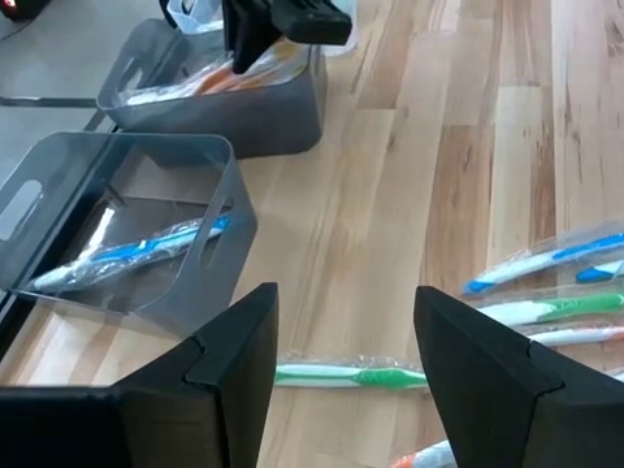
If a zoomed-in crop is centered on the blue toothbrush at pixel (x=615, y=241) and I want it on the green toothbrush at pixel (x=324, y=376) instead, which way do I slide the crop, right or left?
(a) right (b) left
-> b
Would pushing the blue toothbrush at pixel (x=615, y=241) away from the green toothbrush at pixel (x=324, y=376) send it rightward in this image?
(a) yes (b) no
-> a
